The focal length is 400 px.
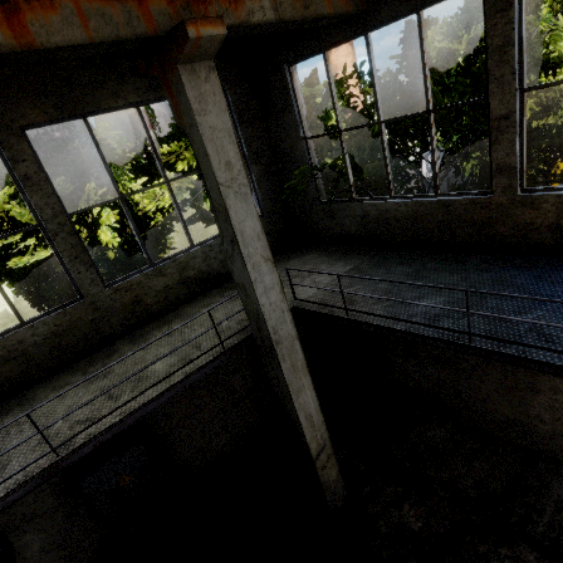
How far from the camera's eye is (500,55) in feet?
17.2

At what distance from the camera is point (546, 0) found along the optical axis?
10.9 metres

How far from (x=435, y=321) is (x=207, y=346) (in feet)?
11.0

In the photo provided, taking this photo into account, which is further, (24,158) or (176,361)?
(24,158)

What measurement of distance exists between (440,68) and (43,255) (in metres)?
15.7

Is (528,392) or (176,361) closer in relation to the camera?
(176,361)

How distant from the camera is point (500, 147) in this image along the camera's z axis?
18.5 ft

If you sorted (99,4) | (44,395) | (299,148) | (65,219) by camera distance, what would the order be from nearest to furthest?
(99,4)
(44,395)
(65,219)
(299,148)

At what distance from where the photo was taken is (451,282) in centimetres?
583

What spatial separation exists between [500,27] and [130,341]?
7132 mm

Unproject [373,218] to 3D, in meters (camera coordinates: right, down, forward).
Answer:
(1.82, -1.19, 7.86)

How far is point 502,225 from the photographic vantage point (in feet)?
19.8

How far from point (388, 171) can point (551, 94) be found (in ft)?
21.1

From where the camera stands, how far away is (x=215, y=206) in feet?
17.4

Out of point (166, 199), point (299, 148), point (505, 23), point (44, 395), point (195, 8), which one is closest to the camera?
point (195, 8)

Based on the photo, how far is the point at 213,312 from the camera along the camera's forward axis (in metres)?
7.39

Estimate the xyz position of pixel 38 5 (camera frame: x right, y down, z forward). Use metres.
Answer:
(-2.04, -2.30, 3.82)

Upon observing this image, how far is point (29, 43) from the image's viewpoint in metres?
3.80

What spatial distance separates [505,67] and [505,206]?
5.89ft

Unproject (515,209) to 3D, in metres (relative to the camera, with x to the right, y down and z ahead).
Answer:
(3.44, -1.03, 5.81)

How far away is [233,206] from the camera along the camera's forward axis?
519 cm

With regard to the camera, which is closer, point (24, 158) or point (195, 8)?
point (195, 8)

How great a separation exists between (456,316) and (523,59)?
130 inches
